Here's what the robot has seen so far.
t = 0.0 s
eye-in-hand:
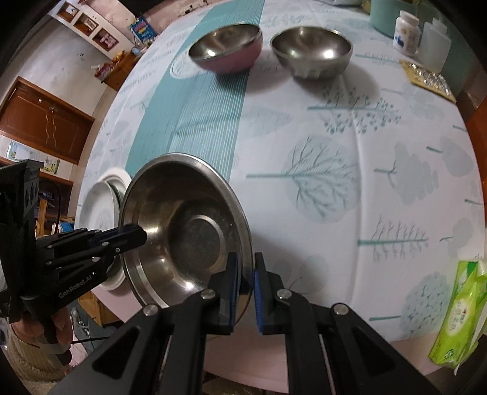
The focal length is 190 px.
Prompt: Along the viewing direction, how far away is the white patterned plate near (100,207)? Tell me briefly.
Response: Approximately 11.1 in.

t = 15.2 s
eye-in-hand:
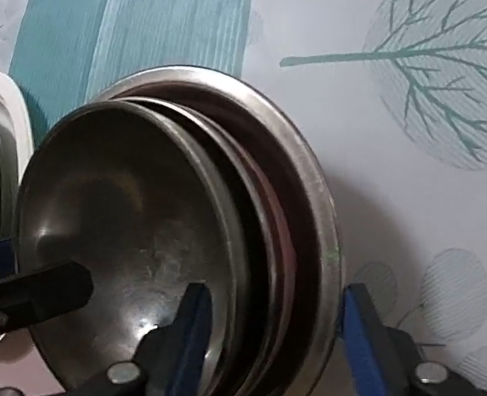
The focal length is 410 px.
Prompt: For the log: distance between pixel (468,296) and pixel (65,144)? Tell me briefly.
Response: Somewhere around 6.5 in.

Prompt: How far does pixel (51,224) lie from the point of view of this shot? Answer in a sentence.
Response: That's 6.1 in.

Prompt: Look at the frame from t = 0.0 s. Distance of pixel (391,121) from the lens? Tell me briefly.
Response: Roughly 6.2 in from the viewpoint.

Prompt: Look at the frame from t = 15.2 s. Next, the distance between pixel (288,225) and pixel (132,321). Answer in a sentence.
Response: I get 2.9 in.

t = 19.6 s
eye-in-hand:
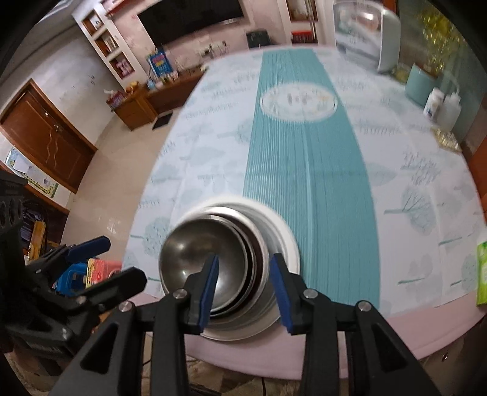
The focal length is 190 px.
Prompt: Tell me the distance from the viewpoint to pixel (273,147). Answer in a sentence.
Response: Its depth is about 14.0 in.

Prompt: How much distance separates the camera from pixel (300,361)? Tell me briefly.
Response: About 7.5 in from the camera.

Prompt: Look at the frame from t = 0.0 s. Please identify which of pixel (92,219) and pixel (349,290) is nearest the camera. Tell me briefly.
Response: Pixel (349,290), it seems.

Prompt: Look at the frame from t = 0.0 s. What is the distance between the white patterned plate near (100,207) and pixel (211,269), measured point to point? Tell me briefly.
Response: Somewhere around 11.0 in.

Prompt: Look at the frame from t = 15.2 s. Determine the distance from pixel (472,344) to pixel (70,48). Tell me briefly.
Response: About 11.5 in apart.

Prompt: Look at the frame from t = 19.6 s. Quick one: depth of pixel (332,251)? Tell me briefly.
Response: Depth: 9.7 in.

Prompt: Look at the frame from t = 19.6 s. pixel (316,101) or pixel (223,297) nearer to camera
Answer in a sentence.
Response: It looks like pixel (223,297) is nearer.

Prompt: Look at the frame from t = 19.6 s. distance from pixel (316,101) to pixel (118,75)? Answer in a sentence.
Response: That's roughly 109.5 in.

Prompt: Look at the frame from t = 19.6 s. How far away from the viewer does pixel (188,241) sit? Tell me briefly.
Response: Roughly 8.5 in from the viewpoint.

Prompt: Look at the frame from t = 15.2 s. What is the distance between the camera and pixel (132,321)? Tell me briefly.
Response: Maybe 5.7 in.

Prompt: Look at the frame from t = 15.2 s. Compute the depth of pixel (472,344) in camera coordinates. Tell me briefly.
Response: About 5.4 in.

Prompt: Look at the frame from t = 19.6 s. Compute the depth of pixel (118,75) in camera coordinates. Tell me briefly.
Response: 63.3 in.

